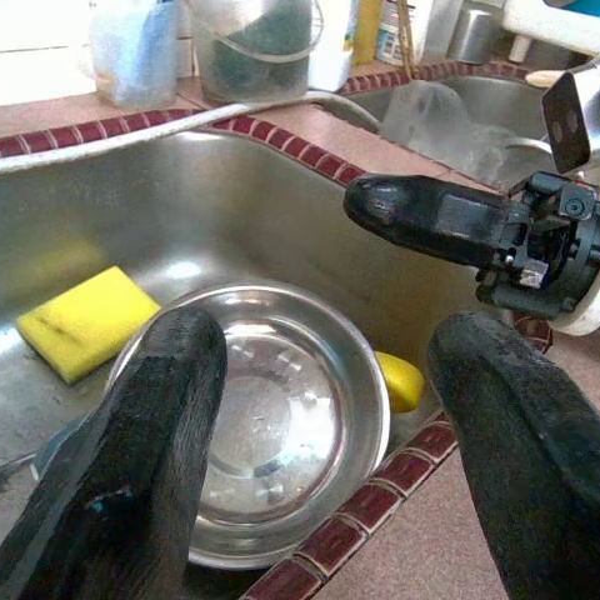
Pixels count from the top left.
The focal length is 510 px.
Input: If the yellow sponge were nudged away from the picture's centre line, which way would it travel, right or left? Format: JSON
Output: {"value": "left"}
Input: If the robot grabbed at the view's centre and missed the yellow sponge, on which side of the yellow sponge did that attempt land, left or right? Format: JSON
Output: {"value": "right"}
